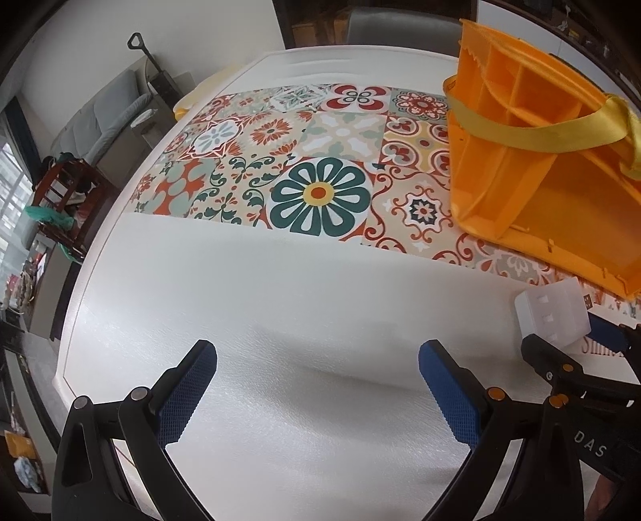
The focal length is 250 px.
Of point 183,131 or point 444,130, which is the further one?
point 183,131

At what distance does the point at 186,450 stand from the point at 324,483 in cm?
11.1

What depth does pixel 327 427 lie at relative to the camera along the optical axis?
13.7 centimetres

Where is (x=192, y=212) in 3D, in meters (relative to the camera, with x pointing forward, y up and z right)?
(0.232, 0.064, -0.133)

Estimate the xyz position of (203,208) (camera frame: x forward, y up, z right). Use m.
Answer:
(0.231, 0.067, -0.118)

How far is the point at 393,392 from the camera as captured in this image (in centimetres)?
14.0

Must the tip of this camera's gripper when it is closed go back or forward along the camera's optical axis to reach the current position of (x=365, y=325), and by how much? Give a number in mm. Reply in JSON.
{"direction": "forward", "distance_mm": 30}

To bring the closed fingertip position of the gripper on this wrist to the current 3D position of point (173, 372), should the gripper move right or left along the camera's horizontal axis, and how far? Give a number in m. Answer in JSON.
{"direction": "left", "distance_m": 0.055}

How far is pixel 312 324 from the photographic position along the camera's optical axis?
0.548ft

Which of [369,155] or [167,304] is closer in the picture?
[167,304]

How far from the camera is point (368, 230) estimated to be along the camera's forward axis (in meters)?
0.190

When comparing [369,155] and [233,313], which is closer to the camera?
[233,313]

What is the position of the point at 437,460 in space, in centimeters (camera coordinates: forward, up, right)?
(11.4, -12.5, 7.9)

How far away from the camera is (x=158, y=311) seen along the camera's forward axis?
19.1 cm

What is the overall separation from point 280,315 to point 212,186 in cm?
17.0

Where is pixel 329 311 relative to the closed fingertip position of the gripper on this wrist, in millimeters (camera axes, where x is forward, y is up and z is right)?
(38, 8, 8)

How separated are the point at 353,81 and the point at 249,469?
0.493 m

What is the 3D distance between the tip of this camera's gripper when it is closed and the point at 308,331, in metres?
0.036

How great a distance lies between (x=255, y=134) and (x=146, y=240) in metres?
0.187

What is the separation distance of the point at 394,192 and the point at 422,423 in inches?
7.24

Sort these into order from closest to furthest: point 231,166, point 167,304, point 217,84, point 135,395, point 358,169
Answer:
point 135,395 < point 167,304 < point 358,169 < point 231,166 < point 217,84

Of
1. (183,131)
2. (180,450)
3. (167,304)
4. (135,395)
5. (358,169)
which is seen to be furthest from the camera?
(183,131)

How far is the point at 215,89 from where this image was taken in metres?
0.394

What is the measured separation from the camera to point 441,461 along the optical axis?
0.113m

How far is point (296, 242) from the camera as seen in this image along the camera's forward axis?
0.196 meters

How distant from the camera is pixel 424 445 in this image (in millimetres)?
121

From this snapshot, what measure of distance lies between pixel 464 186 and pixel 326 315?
0.487ft
